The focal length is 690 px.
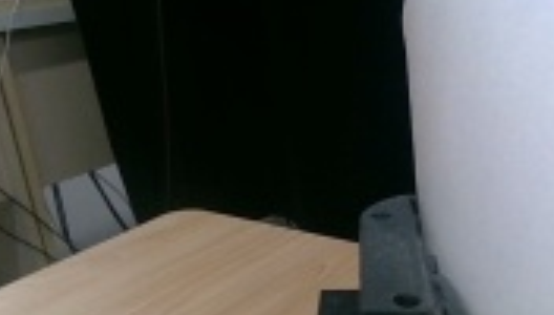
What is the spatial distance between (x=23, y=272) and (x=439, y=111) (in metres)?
1.654

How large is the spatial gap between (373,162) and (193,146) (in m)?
0.372

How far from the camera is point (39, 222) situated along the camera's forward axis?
5.237 ft

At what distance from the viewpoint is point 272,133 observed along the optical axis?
153.9 cm

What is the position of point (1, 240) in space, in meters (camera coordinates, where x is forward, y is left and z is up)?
(1.644, 0.624, -0.195)

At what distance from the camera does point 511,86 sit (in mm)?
91

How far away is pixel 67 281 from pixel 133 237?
0.073m

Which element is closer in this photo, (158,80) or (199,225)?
(199,225)

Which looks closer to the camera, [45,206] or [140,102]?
[140,102]

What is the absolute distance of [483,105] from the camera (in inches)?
3.74

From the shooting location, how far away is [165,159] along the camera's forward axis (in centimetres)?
142.0

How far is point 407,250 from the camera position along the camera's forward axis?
0.305 feet

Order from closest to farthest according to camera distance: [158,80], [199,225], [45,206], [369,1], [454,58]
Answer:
[454,58] < [199,225] < [369,1] < [158,80] < [45,206]

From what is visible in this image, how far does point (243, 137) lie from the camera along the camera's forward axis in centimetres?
150.3

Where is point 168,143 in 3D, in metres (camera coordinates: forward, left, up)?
(1.410, 0.211, 0.025)

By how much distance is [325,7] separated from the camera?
1.305 meters

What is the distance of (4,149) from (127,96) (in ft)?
1.059

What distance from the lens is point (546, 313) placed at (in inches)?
2.65

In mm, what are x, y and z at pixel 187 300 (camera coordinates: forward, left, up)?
(427, 54, -89)

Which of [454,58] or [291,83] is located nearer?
[454,58]

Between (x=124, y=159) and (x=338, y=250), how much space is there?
3.308 ft

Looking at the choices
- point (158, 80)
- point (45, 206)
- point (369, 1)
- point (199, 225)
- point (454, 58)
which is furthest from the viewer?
point (45, 206)

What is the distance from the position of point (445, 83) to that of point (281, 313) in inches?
11.81
